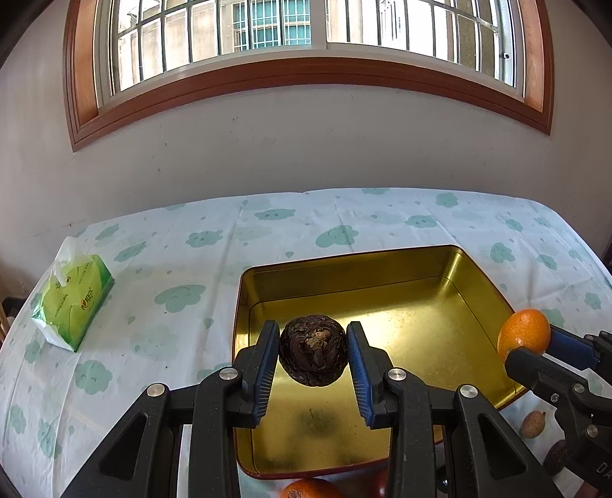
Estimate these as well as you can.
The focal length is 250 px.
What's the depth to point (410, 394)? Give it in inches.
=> 2.6 inches.
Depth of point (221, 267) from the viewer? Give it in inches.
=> 12.3 inches.
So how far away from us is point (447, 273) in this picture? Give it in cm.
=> 26.2 centimeters.
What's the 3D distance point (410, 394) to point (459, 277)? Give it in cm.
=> 23.0 centimeters.
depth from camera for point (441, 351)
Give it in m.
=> 0.194 meters.
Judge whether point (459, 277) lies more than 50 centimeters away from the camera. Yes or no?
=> No.
